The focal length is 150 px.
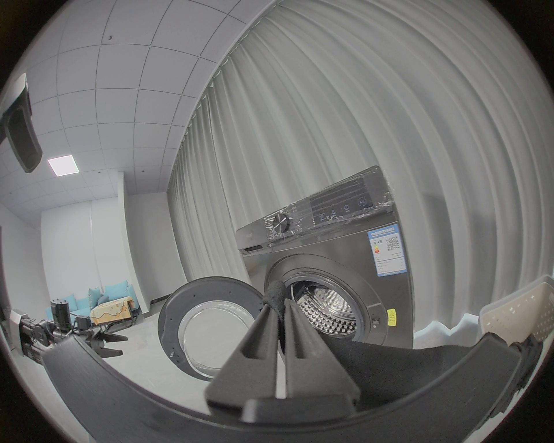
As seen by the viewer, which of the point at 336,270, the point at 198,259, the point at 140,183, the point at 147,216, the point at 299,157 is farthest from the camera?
the point at 147,216

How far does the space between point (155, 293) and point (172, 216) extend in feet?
6.82

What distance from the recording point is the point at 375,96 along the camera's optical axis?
20.86 inches

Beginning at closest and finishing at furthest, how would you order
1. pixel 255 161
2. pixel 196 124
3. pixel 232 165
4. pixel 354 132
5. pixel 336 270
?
pixel 336 270 → pixel 354 132 → pixel 255 161 → pixel 232 165 → pixel 196 124

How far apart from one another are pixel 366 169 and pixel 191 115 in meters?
2.85

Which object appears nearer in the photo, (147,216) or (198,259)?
(198,259)

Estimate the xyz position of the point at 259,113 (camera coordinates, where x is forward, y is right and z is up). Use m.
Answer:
(1.043, -0.148, 0.865)

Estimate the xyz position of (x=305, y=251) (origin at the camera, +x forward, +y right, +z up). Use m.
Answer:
(0.430, 0.081, -0.087)

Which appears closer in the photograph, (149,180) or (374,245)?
(374,245)

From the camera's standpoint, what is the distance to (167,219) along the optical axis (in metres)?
3.73

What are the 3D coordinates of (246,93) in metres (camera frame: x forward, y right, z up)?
(1.079, -0.282, 1.152)

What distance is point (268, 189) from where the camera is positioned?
1.14 meters

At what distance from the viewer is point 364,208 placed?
0.30m

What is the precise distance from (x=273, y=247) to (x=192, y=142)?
7.893 feet

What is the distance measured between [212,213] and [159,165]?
2.50 meters

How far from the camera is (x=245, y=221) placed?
4.217 ft

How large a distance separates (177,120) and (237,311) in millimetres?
2921

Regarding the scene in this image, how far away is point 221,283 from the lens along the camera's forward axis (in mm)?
516

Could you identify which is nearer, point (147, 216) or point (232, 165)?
point (232, 165)

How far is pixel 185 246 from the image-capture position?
9.457 ft

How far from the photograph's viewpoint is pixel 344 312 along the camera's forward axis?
2.044ft

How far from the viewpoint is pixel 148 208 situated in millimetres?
3434

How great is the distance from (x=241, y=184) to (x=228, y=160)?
332 millimetres
